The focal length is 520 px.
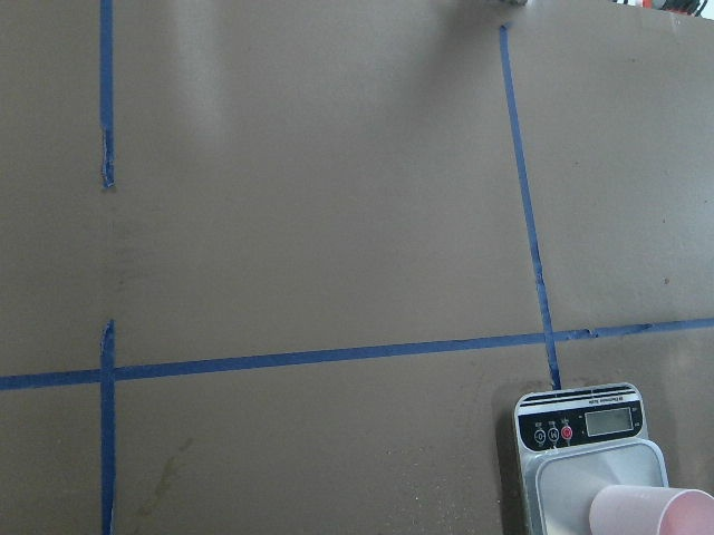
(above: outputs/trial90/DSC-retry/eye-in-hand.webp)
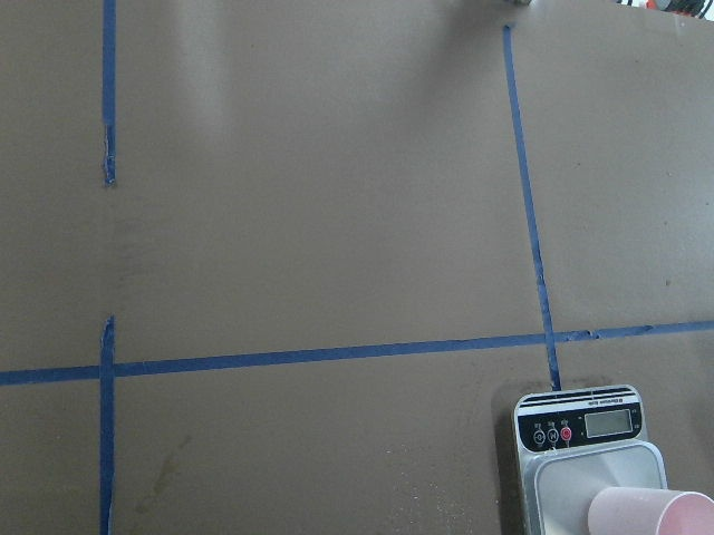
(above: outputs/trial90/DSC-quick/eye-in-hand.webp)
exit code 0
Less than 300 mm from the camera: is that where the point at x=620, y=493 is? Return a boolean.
false
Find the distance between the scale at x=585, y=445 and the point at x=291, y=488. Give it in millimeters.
275 mm
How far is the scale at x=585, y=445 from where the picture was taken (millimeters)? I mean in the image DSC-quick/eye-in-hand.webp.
485 mm
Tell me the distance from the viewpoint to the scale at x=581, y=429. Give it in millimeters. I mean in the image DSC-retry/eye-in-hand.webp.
488 mm
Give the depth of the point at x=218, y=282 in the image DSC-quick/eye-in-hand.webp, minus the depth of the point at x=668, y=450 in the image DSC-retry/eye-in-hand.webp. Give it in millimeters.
-107 mm
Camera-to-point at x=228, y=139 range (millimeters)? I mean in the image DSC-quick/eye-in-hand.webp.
455 mm
